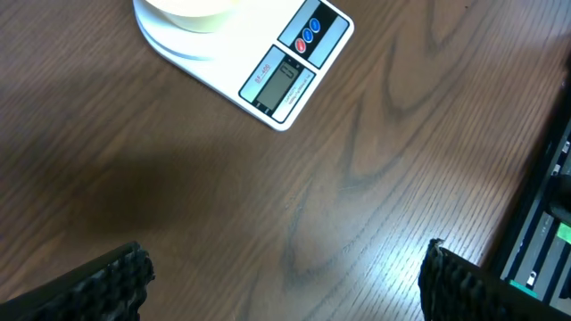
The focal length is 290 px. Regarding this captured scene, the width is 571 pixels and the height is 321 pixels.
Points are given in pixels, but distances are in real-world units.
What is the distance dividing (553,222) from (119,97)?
18.38 inches

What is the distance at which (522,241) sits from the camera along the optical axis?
0.939 feet

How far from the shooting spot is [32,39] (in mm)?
311

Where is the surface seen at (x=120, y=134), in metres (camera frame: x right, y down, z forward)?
(-0.174, -0.028, 0.300)

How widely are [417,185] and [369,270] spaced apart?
0.103 m

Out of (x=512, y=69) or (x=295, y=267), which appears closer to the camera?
(x=295, y=267)

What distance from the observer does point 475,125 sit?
32.5 cm

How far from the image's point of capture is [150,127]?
30.3 cm

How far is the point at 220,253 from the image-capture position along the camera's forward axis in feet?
0.941

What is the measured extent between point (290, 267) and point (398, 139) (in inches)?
6.99

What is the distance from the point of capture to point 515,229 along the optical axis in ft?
0.959

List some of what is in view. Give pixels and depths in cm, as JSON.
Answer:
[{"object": "scale", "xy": [285, 76], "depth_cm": 30.1}]

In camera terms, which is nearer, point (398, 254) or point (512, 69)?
point (398, 254)

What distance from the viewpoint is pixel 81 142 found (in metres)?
0.297

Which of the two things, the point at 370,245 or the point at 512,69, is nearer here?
the point at 370,245

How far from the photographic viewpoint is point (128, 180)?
293mm

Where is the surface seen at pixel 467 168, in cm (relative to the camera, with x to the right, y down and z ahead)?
(19.7, 0.8, 31.6)

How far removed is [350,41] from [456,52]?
5.01 inches
